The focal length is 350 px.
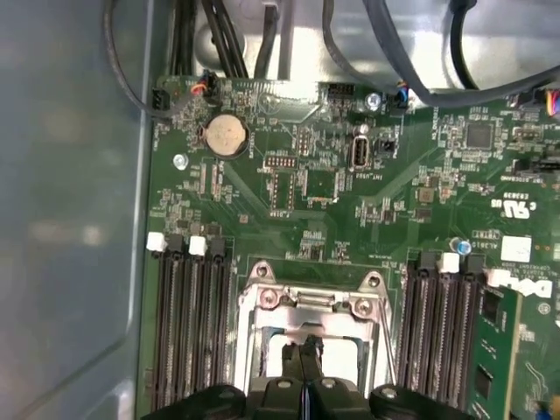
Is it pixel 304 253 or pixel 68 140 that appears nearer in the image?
pixel 68 140

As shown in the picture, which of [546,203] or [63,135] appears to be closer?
[63,135]

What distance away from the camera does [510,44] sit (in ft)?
0.58

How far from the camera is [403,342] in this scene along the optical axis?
0.561ft

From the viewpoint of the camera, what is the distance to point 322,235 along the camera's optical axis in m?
0.18

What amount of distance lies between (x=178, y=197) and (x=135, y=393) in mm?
109

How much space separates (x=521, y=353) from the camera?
17.0 cm

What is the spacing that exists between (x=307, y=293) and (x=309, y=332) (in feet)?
0.06

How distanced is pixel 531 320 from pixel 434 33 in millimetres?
154

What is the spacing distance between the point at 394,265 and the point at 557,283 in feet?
0.26

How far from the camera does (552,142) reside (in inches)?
6.50

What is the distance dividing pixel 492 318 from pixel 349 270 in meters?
0.07

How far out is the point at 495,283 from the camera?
15.1cm

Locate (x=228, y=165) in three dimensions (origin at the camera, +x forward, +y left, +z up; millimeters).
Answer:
(179, 26, 25)

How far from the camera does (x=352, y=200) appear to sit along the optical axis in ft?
0.57

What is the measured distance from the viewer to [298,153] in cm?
17.5

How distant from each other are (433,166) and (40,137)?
16.4 cm

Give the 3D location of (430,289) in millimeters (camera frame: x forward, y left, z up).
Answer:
(168, -74, -36)

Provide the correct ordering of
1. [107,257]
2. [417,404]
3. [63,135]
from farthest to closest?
[107,257], [63,135], [417,404]

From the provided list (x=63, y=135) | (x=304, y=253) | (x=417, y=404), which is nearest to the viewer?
(x=417, y=404)

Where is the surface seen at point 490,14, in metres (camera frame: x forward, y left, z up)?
(0.178, -0.110, 0.104)

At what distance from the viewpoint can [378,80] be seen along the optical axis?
0.18m

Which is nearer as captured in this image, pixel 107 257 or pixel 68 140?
pixel 68 140
